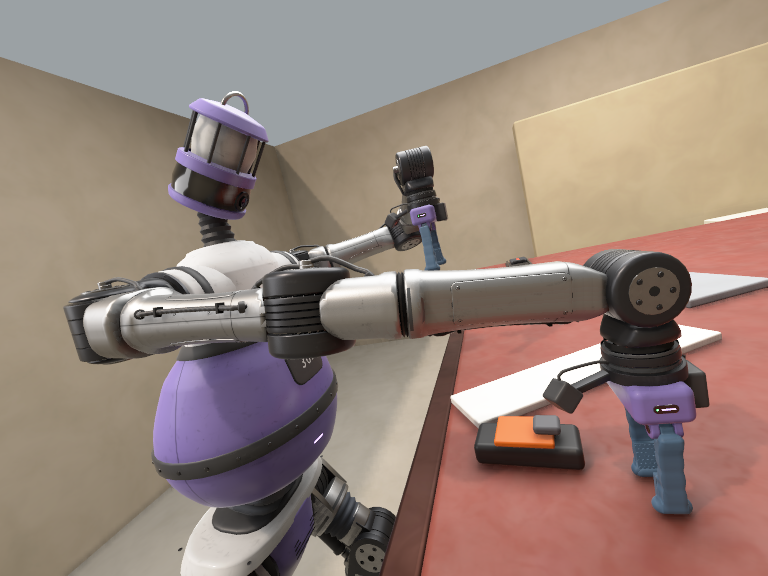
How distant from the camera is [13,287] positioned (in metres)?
1.614

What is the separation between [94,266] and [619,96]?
3890 millimetres

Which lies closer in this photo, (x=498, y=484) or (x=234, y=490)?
(x=498, y=484)

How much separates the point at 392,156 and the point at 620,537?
3681 mm

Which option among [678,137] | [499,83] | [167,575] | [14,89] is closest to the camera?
[167,575]

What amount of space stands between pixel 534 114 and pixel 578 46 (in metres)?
0.611

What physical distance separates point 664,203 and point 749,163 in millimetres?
584

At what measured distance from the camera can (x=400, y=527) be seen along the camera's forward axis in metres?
0.424

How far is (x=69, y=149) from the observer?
6.382 feet

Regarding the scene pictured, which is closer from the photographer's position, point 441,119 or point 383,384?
point 383,384

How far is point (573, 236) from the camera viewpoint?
3047 mm

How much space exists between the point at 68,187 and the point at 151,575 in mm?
1993

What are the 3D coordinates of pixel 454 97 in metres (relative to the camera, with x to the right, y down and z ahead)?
(0.687, -1.856, 3.352)

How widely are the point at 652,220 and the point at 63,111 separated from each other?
4.176 metres

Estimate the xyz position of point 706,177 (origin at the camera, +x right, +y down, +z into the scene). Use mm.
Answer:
(2538, -870, 2708)

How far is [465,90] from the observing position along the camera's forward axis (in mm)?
3313

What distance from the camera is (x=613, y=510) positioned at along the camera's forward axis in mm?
352

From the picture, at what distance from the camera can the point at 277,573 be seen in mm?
759

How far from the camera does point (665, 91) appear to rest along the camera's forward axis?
2.672 m

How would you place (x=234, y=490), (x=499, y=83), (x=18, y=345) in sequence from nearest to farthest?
(x=234, y=490)
(x=18, y=345)
(x=499, y=83)

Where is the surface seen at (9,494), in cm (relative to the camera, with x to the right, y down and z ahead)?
(-161.1, 88.8, 148.0)

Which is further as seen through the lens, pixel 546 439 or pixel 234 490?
pixel 234 490

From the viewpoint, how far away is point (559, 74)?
3.080 metres
